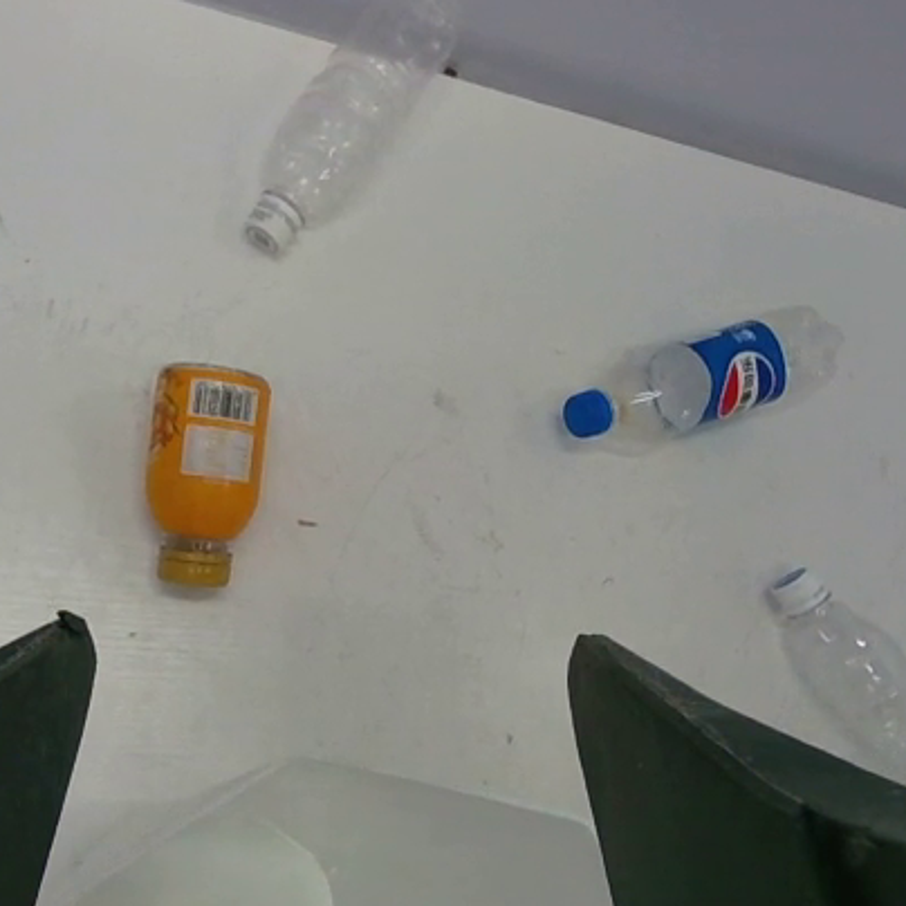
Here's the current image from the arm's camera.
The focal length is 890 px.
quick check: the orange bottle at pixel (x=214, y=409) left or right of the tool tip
left
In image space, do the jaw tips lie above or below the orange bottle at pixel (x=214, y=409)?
below
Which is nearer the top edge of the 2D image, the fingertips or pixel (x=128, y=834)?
the fingertips
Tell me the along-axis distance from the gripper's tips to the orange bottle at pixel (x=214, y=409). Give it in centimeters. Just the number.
26.7
